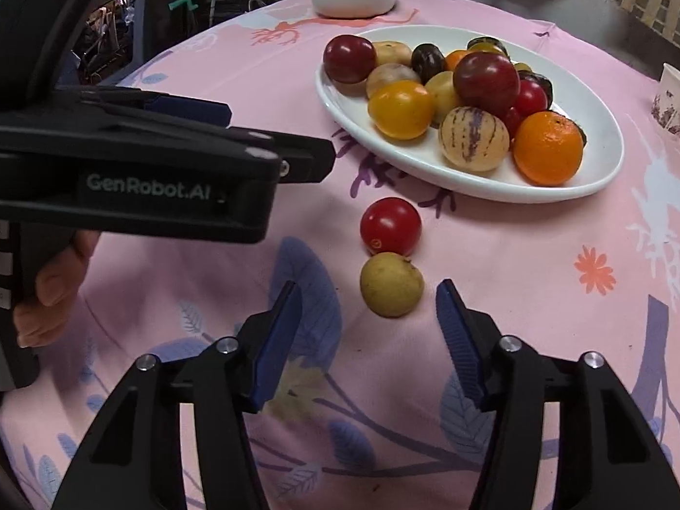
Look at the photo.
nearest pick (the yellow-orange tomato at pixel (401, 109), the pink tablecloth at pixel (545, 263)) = the pink tablecloth
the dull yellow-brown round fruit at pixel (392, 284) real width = 1.2 inches
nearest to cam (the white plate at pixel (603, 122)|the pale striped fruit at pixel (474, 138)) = the pale striped fruit
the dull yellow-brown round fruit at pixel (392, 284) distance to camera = 4.6 inches
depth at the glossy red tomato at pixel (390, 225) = 5.3 inches
